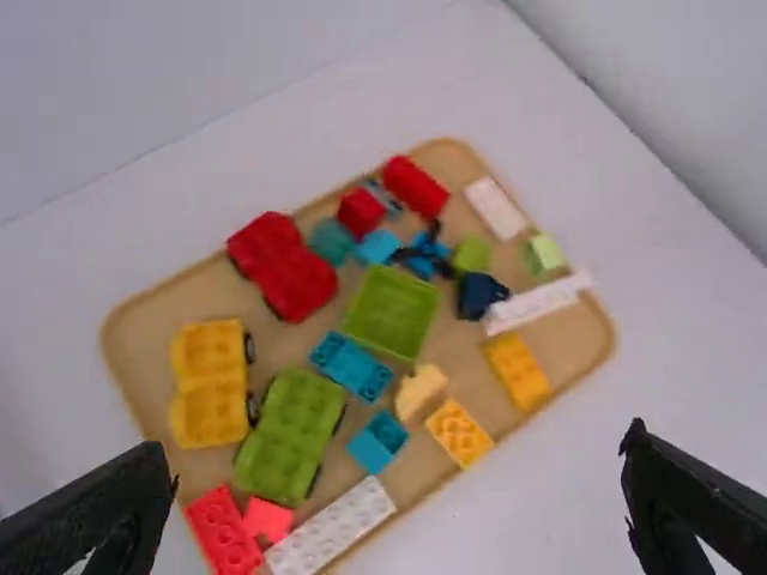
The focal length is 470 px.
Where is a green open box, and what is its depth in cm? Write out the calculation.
Pixel: (392, 312)
Edge pixels: (357, 296), (428, 328)
Size in pixels = sqrt((428 - 357)**2 + (328 - 296)**2) = 78 px
Physical size ~ 6.1 cm
Distance = focal length * physical size / size in pixels = 470 * 6.1 / 78 = 36.8 cm
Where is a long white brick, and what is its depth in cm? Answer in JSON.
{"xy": [332, 526], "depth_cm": 34.2}
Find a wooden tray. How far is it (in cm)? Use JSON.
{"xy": [138, 304], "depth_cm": 39.2}
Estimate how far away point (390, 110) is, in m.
0.49
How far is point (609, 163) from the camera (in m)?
0.49
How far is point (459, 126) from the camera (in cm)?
49.0
